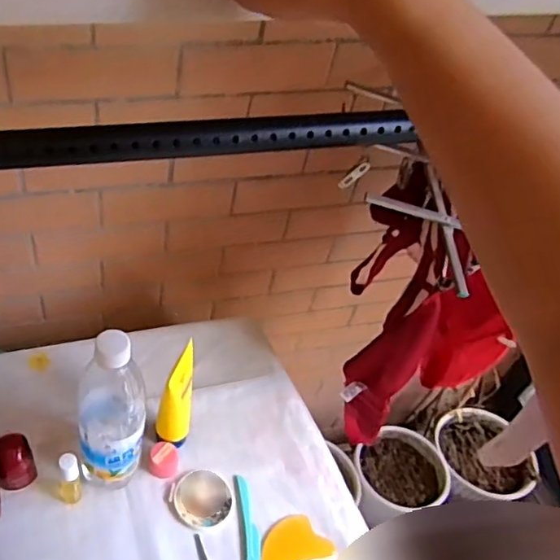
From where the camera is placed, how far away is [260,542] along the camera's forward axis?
0.598 m

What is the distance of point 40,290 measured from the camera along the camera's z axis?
0.882 metres

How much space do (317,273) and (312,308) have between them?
0.107m

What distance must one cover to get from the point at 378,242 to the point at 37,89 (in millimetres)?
612

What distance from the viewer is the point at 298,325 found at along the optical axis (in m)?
1.225

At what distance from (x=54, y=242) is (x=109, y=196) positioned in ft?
0.400

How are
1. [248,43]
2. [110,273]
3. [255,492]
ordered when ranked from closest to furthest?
1. [255,492]
2. [248,43]
3. [110,273]

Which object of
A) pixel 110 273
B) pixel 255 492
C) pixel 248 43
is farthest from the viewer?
pixel 110 273

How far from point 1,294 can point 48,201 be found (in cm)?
20.2

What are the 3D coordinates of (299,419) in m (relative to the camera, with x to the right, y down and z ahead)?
(0.017, 0.181, 0.726)

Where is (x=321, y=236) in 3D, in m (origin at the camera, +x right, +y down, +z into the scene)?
(0.059, -0.072, 1.039)

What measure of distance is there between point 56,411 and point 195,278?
0.404 metres

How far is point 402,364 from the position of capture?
0.714 m

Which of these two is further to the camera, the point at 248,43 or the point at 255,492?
the point at 248,43

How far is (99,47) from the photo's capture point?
64.9 cm

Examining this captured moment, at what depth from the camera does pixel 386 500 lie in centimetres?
134.8

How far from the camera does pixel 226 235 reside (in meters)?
0.955

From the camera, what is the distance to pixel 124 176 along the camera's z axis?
0.797m

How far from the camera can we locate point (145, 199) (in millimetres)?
832

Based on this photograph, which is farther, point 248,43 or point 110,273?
point 110,273

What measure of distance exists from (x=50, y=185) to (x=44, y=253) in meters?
0.133

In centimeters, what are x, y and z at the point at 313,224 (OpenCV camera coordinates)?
(4.5, -9.1, 100.5)
